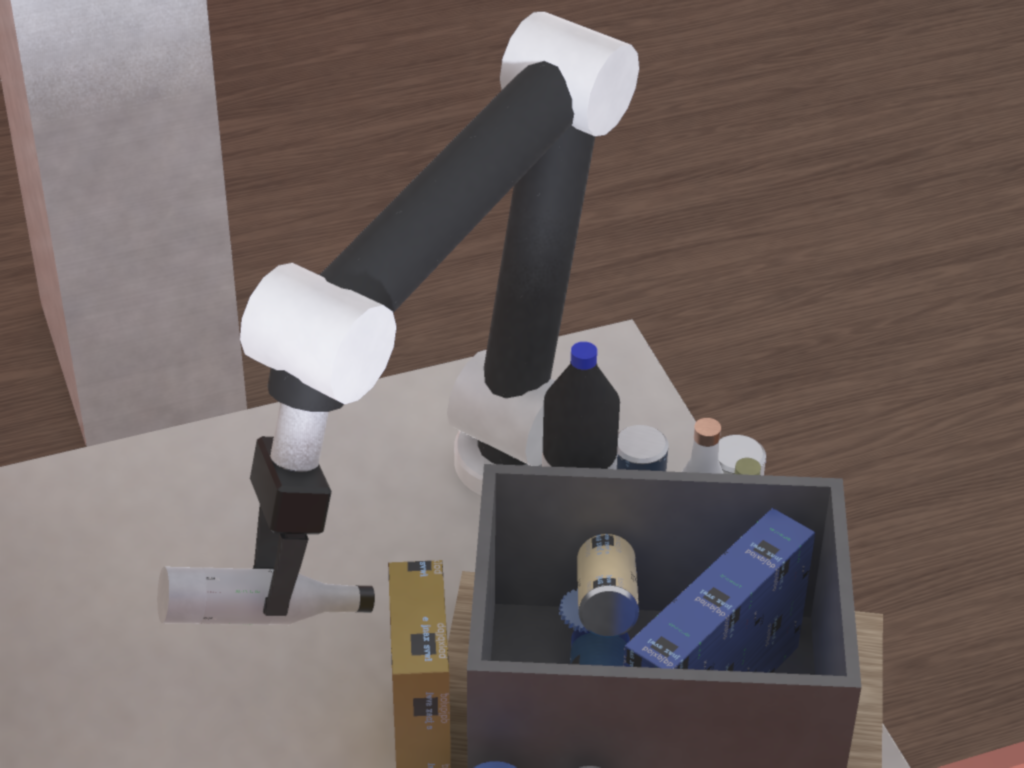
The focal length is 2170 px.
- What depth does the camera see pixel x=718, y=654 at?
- 2.32 m
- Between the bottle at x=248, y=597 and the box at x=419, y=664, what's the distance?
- 0.21 m
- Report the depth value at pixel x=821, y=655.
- 2.43 m
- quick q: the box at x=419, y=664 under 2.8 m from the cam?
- Yes
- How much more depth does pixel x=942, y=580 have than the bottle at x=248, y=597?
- 1.11 m
